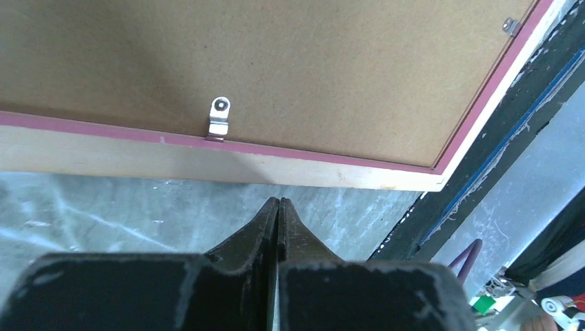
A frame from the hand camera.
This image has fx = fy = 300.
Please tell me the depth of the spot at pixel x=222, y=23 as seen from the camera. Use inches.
Measured from the camera, the spot at pixel x=222, y=23 is 4.3in away.
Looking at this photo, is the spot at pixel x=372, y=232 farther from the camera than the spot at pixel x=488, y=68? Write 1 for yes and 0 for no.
1
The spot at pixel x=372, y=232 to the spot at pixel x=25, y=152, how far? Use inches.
The spot at pixel x=372, y=232 and the spot at pixel x=25, y=152 sit about 9.2in from each other.
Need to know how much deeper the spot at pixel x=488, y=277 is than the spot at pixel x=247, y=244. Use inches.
Subtracting the depth of the spot at pixel x=247, y=244 from that of the spot at pixel x=488, y=277 gives 20.1in.
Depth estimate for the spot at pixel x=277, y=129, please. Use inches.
The camera depth at the spot at pixel x=277, y=129 is 5.7in.
